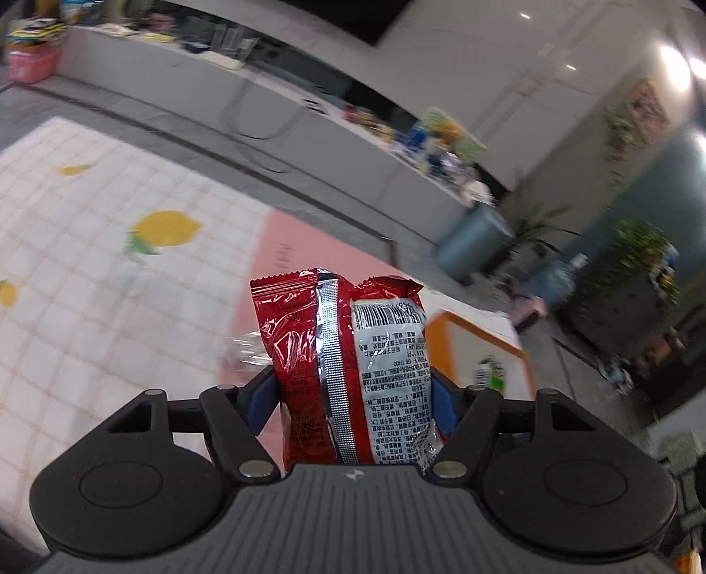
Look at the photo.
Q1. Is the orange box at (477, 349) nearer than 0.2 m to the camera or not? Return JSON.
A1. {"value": false}

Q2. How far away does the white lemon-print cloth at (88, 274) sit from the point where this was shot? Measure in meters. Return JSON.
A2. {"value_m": 0.291}

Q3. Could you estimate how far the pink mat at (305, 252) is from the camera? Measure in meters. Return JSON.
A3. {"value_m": 0.533}

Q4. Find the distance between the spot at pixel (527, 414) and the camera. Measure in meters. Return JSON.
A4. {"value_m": 0.083}

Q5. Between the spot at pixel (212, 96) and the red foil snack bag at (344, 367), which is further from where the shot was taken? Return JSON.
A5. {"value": "spot at pixel (212, 96)"}

